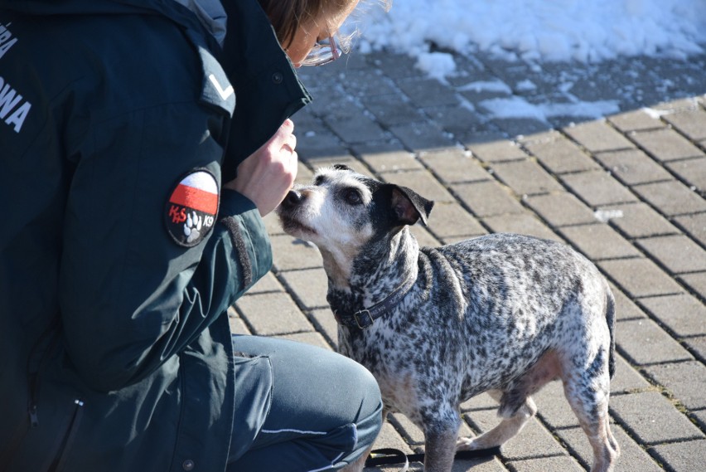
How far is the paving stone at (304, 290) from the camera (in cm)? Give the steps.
Edges: (282, 277), (326, 277)
Physical size ~ 23.7 cm
Size in the image = 326 - 282 = 44 px
Focal length ~ 900 px
Depth = focal length * physical size / size in the image = 900 * 23.7 / 44 = 484.8 cm
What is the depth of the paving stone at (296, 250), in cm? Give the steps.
Edges: (273, 257), (321, 257)
Physical size ~ 27.0 cm
Size in the image = 321 - 273 = 48 px
Depth = focal length * physical size / size in the image = 900 * 27.0 / 48 = 506.2 cm
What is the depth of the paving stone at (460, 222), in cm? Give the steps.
Edges: (428, 228), (485, 228)
Physical size ~ 33.5 cm
Size in the image = 485 - 428 = 57 px
Depth = focal length * physical size / size in the image = 900 * 33.5 / 57 = 528.9 cm
